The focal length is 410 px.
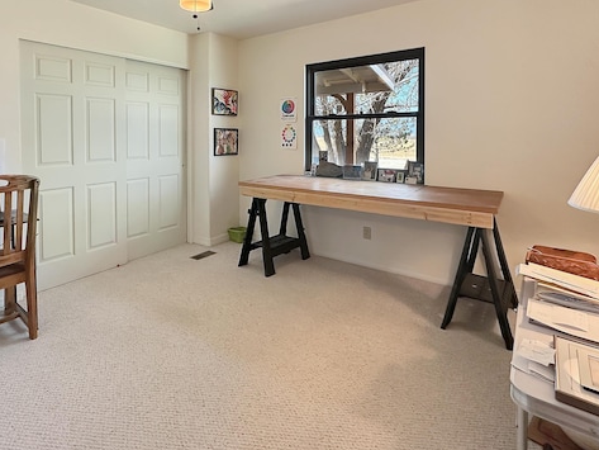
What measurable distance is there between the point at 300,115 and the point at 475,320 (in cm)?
243

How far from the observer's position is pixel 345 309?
3.02 m

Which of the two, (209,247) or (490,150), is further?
(209,247)

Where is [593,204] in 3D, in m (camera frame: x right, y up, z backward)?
(1.08, 0.08, -1.65)

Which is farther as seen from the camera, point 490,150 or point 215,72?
point 215,72

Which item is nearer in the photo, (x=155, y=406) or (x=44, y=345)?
(x=155, y=406)

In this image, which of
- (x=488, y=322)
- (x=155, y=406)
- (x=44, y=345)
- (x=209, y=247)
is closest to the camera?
(x=155, y=406)

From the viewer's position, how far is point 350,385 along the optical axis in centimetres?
213

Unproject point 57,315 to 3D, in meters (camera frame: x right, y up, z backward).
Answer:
(-1.67, -0.62, -2.72)

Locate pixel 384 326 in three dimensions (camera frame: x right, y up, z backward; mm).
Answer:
(537, -650, -2786)

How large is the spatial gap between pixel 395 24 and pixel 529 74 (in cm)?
112

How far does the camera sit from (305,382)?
2143 mm

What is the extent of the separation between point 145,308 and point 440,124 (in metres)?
2.71

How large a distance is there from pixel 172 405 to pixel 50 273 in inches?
79.5

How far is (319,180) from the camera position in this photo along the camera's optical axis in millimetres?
3813

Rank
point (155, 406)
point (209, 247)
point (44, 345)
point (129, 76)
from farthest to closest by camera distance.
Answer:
point (209, 247) → point (129, 76) → point (44, 345) → point (155, 406)

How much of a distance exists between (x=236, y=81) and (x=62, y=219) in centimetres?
238

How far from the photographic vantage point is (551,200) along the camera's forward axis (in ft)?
10.1

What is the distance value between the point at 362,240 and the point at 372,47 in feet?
5.70

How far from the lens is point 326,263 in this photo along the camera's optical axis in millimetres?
4044

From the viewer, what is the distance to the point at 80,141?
3.32m

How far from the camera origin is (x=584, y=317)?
1463mm

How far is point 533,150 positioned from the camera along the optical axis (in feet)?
10.2
